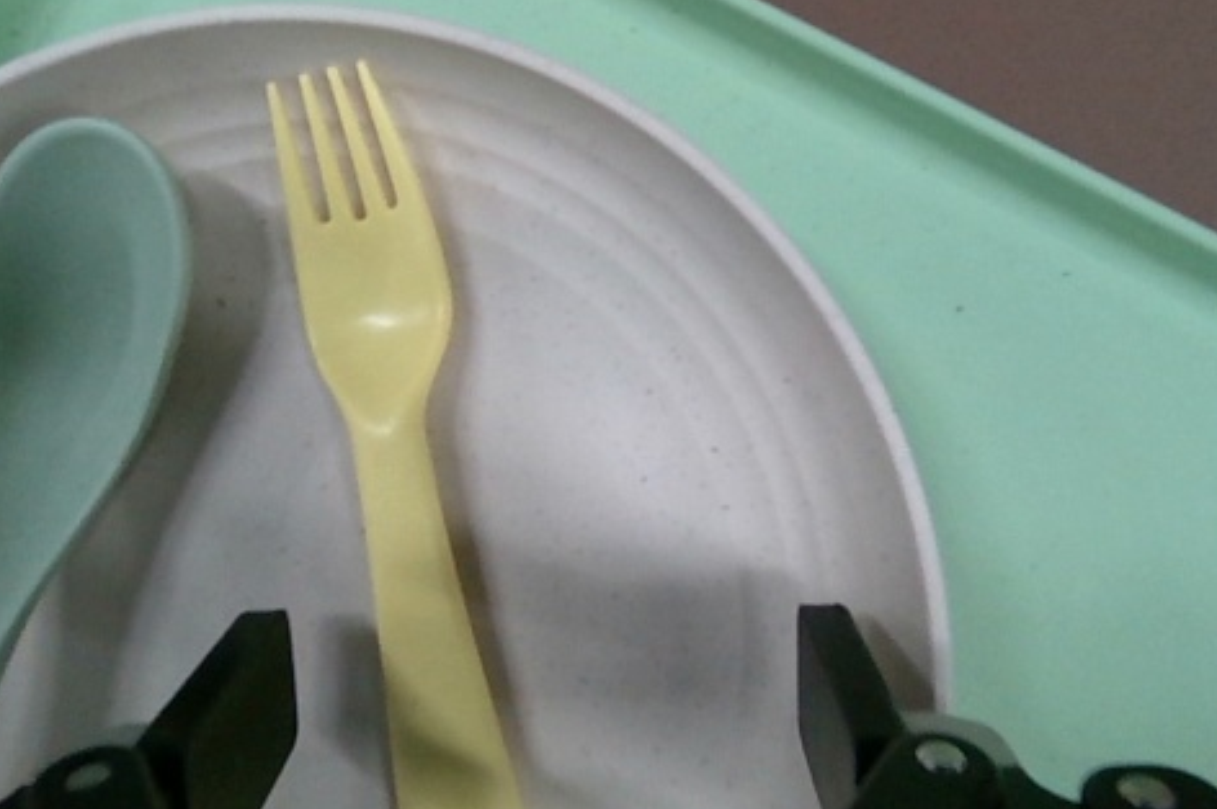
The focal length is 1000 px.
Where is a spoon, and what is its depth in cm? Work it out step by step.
Location: (76, 266)
Edge pixels: (1, 673), (106, 121)
Span in the image = √((106 − 1)² + (673 − 121)²) = 562 px
Actual span ≈ 8.4 cm
Depth = focal length × actual span ÷ span in the image = 1000 × 8.4 ÷ 562 = 14.9 cm
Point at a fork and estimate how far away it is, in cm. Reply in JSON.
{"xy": [375, 284], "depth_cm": 15.9}
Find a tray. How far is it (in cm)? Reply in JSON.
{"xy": [1169, 439], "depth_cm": 17.3}
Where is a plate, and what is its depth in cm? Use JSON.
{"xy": [671, 447], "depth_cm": 16.3}
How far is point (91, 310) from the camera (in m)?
0.15
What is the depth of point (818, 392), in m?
0.15
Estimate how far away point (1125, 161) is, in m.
0.18
